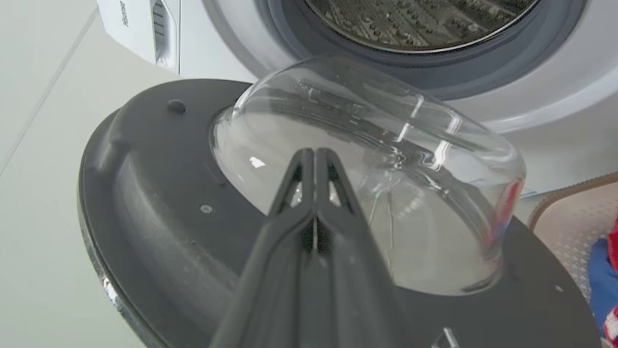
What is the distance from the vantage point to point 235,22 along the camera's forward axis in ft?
1.45

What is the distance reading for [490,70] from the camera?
43.4cm

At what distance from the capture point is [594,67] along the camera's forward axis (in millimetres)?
377

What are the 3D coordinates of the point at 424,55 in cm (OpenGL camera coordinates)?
(15.9, 16.4, -49.1)

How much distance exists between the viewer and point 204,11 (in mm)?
422

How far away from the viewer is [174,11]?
0.43 metres

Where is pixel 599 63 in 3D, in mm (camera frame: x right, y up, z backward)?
(307, 116, -371)

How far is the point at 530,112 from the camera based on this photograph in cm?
47.1

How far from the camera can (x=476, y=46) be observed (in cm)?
45.5

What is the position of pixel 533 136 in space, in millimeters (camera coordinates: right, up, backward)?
(309, 51, -499)

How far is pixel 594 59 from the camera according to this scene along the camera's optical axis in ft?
1.21

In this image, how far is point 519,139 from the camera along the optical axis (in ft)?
1.65
